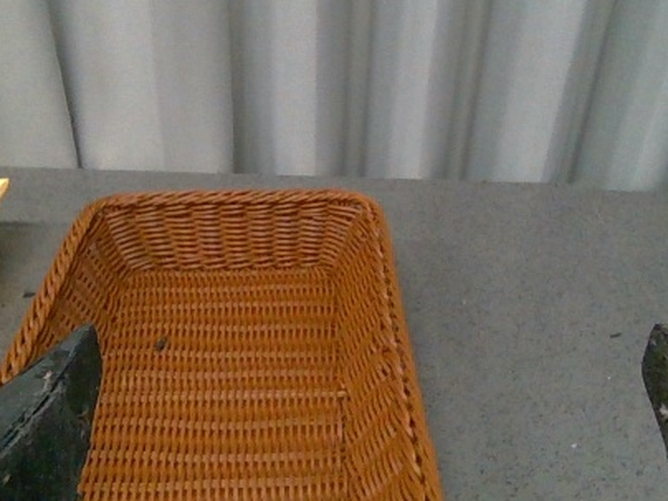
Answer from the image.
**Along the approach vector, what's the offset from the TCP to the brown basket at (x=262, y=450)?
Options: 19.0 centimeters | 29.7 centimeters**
19.0 centimeters

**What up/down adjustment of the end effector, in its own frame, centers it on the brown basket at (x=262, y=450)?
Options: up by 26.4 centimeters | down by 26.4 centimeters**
down by 26.4 centimeters

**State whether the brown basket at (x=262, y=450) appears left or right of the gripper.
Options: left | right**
left

